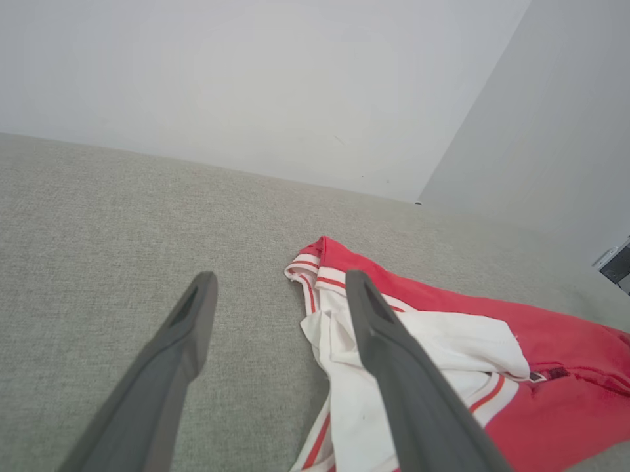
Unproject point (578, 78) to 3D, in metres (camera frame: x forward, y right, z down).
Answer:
(0.719, 0.572, -0.342)

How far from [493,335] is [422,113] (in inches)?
21.41

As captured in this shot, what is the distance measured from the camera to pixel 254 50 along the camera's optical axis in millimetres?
513

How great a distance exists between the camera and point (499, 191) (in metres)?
0.860

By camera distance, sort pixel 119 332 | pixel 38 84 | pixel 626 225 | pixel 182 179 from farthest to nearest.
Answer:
1. pixel 626 225
2. pixel 38 84
3. pixel 182 179
4. pixel 119 332

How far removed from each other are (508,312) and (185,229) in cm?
28.9

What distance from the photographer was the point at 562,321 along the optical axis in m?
0.311

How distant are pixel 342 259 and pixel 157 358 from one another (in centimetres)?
19.0

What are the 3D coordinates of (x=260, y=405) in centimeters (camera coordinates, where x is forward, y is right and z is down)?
(17.5, -3.0, 9.2)

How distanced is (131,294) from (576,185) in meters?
1.102

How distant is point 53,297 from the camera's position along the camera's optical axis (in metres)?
0.178

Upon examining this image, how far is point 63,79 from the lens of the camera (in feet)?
1.503

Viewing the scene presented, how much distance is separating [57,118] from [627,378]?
782 mm

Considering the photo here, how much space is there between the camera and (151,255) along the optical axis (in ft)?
0.747

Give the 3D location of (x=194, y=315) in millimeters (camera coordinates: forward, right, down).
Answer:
(86, -33, 22)

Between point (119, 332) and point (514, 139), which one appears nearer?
point (119, 332)

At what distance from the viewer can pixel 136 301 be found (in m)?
0.195

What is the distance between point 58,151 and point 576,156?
108.0 centimetres

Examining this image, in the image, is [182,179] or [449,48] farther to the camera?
[449,48]

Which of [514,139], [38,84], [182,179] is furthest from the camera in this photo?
[514,139]

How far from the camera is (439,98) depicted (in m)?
0.650

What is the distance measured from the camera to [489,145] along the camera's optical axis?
76.4cm

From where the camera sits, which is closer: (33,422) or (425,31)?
(33,422)
